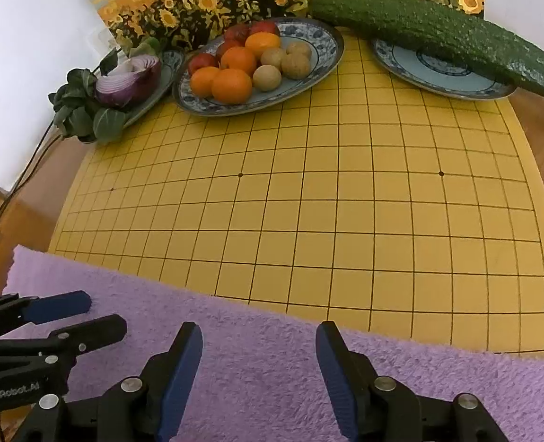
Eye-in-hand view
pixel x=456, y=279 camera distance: 13.9 centimetres
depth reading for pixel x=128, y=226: 22.9 centimetres
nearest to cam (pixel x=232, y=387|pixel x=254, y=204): Pixel x=232, y=387
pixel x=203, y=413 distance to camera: 13.5 centimetres
